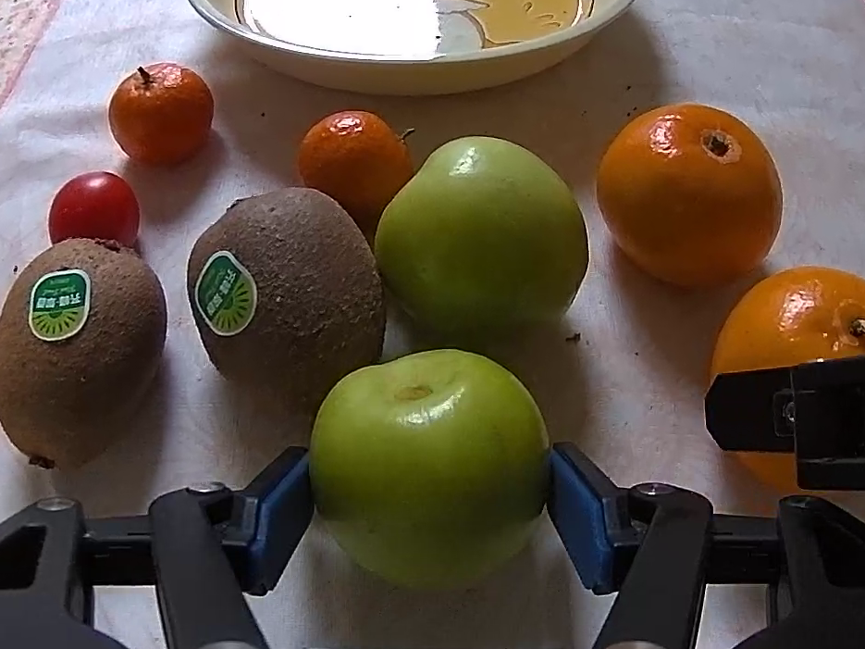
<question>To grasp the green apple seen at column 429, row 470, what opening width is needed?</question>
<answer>roughly 4.7 centimetres</answer>
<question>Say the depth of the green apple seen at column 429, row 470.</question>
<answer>roughly 12.4 centimetres</answer>
